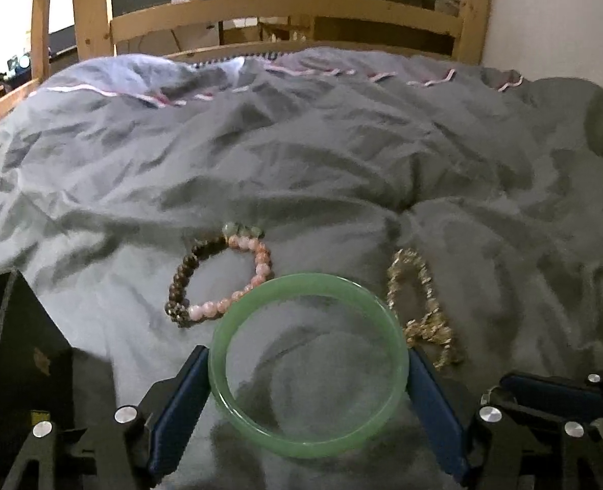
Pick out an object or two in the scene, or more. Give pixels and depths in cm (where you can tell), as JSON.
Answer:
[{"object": "duvet", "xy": [365, 164], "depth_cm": 25.3}, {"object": "green bangle", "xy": [309, 368]}, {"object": "black box", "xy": [39, 360]}]

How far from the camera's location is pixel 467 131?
32.3 cm

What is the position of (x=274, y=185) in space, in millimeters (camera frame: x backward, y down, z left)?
(-221, -42, 19)

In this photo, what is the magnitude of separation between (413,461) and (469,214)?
0.569 feet

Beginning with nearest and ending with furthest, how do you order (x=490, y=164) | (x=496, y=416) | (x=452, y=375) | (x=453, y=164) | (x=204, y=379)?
1. (x=496, y=416)
2. (x=204, y=379)
3. (x=452, y=375)
4. (x=453, y=164)
5. (x=490, y=164)

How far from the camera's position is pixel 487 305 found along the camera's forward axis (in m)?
0.157

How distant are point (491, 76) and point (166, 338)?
0.769 m

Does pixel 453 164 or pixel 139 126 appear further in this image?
pixel 139 126

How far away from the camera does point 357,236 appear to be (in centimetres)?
19.3

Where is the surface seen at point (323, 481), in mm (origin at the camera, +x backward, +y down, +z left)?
(-97, 91, -8)

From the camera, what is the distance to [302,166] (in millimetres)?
241

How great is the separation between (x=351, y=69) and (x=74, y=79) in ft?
1.364

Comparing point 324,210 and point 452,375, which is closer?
point 452,375

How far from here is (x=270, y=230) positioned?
20.5cm

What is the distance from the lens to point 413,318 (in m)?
0.158

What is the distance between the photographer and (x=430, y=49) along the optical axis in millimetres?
822

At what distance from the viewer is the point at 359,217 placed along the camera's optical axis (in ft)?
0.674

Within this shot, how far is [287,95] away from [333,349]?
0.994 feet
